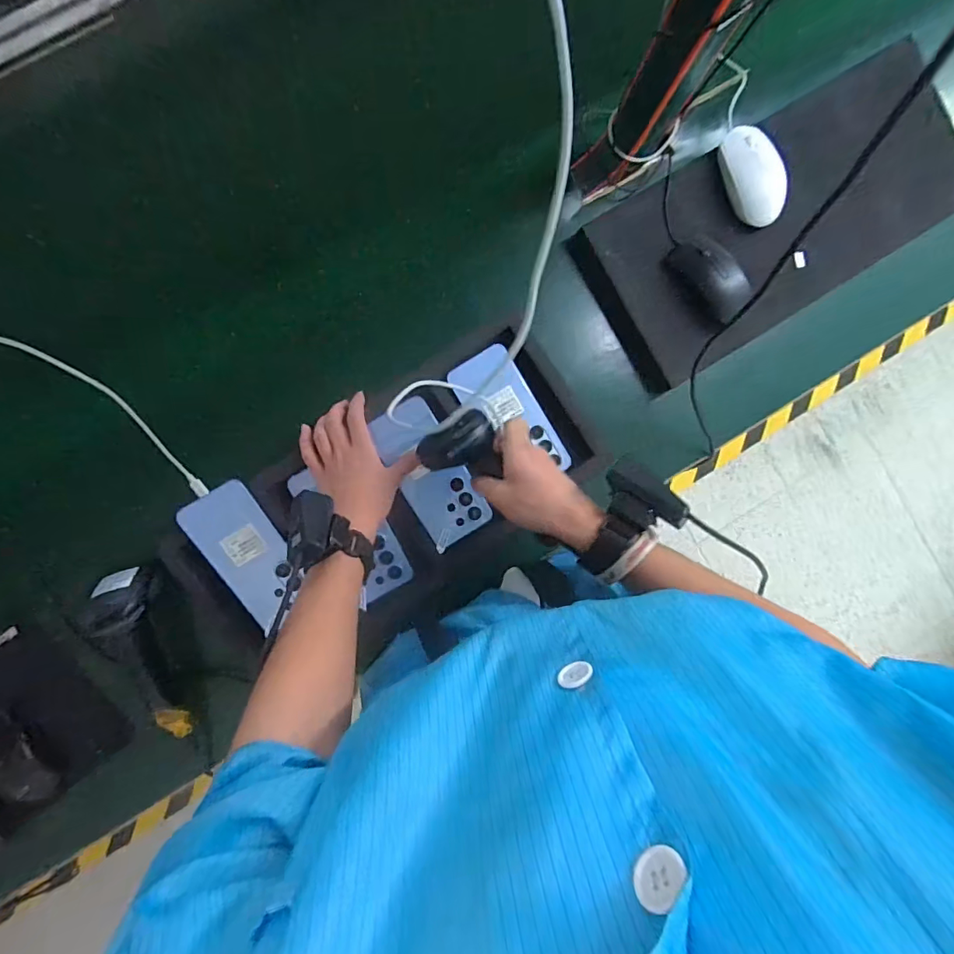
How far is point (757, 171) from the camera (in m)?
0.551
